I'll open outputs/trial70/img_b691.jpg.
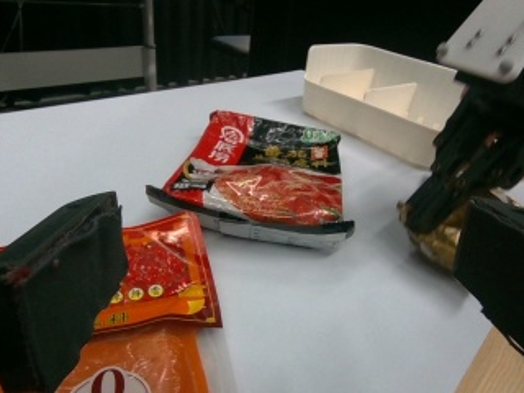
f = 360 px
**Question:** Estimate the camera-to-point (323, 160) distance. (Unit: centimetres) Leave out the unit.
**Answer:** 36.5

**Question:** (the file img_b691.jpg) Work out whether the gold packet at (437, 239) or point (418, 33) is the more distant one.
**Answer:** point (418, 33)

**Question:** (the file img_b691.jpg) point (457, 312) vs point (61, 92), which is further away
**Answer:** point (61, 92)

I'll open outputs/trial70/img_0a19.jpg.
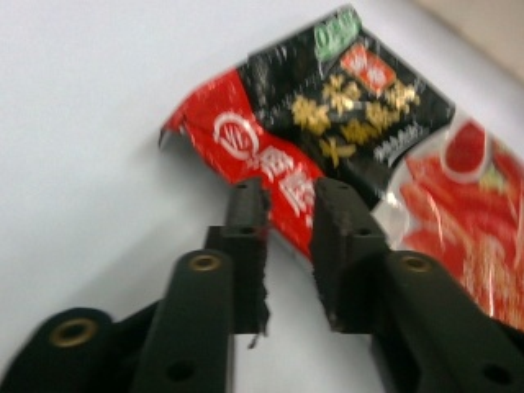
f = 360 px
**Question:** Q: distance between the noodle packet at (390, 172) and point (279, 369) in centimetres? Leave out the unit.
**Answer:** 10.9

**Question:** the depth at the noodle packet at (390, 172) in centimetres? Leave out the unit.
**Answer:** 18.2

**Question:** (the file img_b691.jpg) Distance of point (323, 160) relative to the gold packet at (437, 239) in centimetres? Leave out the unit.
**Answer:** 14.1

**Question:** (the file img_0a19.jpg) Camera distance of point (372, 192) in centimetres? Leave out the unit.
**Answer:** 17.4

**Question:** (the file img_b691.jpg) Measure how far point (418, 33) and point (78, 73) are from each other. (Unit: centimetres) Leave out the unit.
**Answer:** 145.9

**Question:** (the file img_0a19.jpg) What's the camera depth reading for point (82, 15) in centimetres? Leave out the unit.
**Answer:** 22.5

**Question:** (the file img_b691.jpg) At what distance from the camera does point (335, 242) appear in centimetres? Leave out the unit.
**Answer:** 26.2

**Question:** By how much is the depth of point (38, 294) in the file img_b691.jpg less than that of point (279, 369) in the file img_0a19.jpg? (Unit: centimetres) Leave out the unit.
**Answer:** 10.2

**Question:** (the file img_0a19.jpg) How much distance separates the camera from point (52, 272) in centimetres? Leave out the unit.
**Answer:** 15.9

